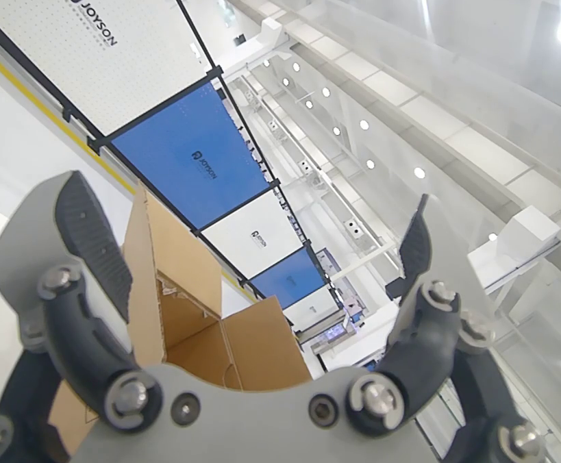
Estimate the distance from the camera to the spot at (503, 142). I need it in metres. Use a full sentence.
From the viewpoint of this photo, the spot at (503, 142) is 7.69 meters away.
Need the farther of the spot at (55, 124) and the spot at (297, 101) from the camera. Use a full sentence.
Between the spot at (55, 124) and the spot at (297, 101), the object deeper in the scene is the spot at (297, 101).
How do the spot at (70, 155) and the spot at (497, 92) compare, which is closer to the camera? Use a full sentence.
Weighing the spot at (70, 155) against the spot at (497, 92) for camera distance, the nearer is the spot at (70, 155).
What's the depth to the spot at (90, 311) (metres)? Use a full sentence.
The spot at (90, 311) lies at roughly 0.10 meters from the camera.
Distance, the spot at (497, 92) to the spot at (37, 131) (metres)? Use a full sentence.
The 3D distance between the spot at (497, 92) and the spot at (37, 131) comes to 9.31 meters.
The spot at (37, 131) closer than 2.5 meters to the lens?
yes
